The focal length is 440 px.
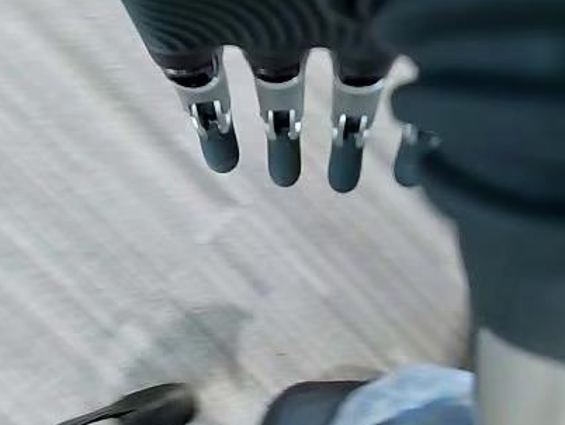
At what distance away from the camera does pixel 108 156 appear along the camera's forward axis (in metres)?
0.643

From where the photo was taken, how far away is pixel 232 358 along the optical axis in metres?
0.610

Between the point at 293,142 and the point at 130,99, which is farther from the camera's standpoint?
the point at 130,99

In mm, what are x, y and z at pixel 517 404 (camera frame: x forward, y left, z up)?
(67, -39, -32)

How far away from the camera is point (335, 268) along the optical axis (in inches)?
26.25

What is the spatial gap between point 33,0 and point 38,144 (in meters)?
0.199

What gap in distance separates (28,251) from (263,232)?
11.36 inches

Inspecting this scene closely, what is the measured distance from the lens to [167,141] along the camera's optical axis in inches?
26.08

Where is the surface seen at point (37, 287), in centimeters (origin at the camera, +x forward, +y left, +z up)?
(59.0, 29.7, -9.5)

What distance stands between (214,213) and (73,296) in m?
0.202

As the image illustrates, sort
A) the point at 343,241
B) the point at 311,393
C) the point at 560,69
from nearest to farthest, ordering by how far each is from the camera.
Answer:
the point at 560,69 → the point at 311,393 → the point at 343,241

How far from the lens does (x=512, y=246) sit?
2.20 inches

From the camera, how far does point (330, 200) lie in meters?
0.692

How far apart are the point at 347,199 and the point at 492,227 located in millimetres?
646

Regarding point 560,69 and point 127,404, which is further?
point 127,404

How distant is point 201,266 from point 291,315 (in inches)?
5.70

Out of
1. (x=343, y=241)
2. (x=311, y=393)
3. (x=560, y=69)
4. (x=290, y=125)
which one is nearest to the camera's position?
(x=560, y=69)

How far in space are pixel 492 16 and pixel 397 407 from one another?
0.393 meters

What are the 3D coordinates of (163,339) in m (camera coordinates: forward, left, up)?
(0.600, 0.154, -0.169)

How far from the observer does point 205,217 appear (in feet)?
2.124

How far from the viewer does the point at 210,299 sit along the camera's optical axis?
2.042 ft

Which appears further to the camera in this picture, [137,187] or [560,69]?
[137,187]

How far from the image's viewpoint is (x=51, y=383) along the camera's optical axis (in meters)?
0.567
